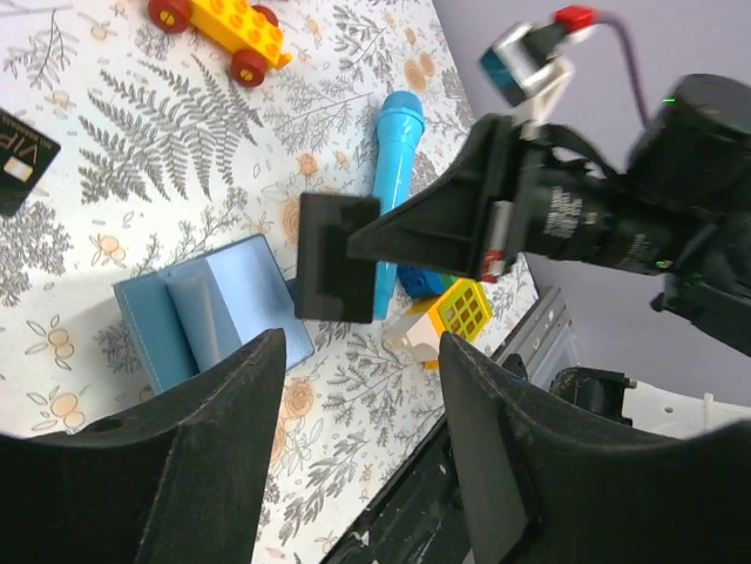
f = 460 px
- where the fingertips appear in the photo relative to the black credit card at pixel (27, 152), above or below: Below.
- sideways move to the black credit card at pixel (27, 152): Left: 19 cm.
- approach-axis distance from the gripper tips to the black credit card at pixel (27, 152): 14 cm.
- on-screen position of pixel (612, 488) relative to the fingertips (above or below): Below.
